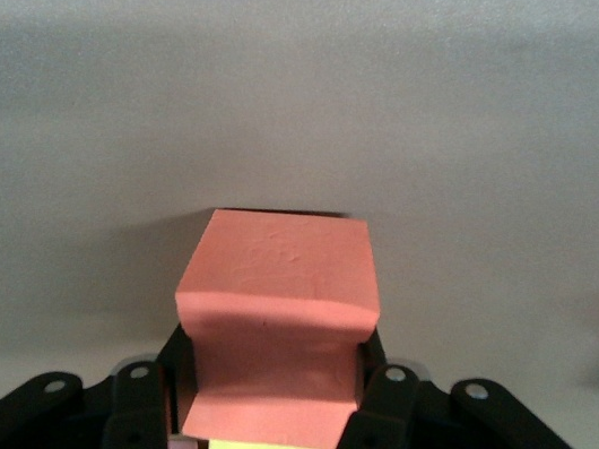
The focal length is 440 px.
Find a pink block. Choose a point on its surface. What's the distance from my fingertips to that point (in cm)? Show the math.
Where the fingertips would meet: pixel (279, 348), depth: about 16.4 cm
Pink block: pixel (276, 295), depth: about 12.7 cm
Ahead = object depth - fingertip depth = 12.7 - 16.4 = -3.7 cm
Right of the fingertips: about 0.2 cm
Down from the fingertips: about -2.9 cm
Straight-line distance = sqrt(ahead^2 + right^2 + down^2) = sqrt((-3.7)^2 + 0.2^2 + (-2.9)^2) = 4.7 cm
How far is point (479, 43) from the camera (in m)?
0.168
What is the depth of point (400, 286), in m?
0.207
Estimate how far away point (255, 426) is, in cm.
14.1
